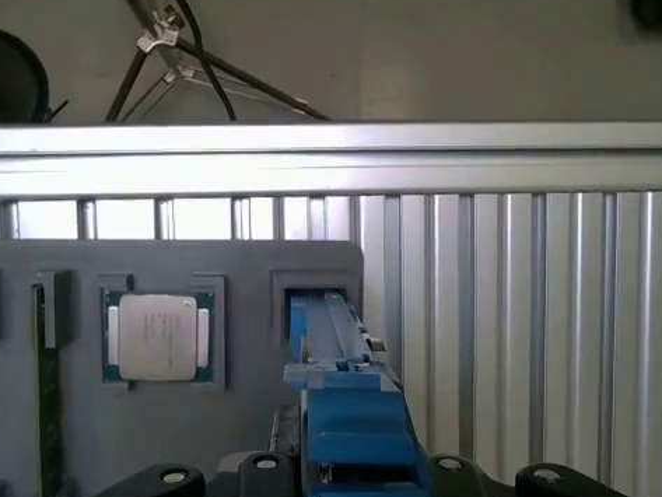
**Question:** Which one is closer up, the spot at (566, 135) or the spot at (440, 2)?
**Answer:** I'd say the spot at (566, 135).

**Question:** Quick one: depth of the spot at (202, 199)? (in centimeters) A rough figure will do.
**Answer:** Looks like 28 cm.

**Question:** Nearer to camera: the spot at (2, 352), or the spot at (633, 429)?
**Answer:** The spot at (2, 352) is the nearer one.

**Question:** Am I right that the spot at (91, 79) is closer to the camera than the spot at (37, 480), or not? (yes/no)
**Answer:** no

**Question:** Checking: how far is the spot at (440, 2) from the spot at (91, 79)? (in centimeters) A rough figure will do.
**Answer:** That's roughly 71 cm.

**Question:** Measure the spot at (37, 480) to the spot at (566, 135), straight line. (in centimeters) A rough figure will do.
**Answer:** Around 32 cm, point to point.

